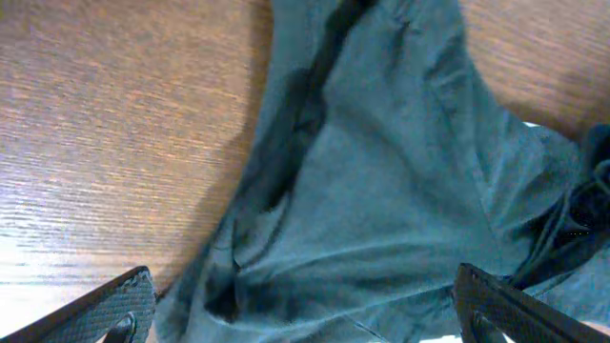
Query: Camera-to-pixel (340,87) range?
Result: 161 mm
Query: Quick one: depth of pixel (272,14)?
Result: 162 mm
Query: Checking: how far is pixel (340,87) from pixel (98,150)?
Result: 126 mm
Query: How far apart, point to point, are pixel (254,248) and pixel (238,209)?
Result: 24 mm
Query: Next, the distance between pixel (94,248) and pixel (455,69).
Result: 224 mm
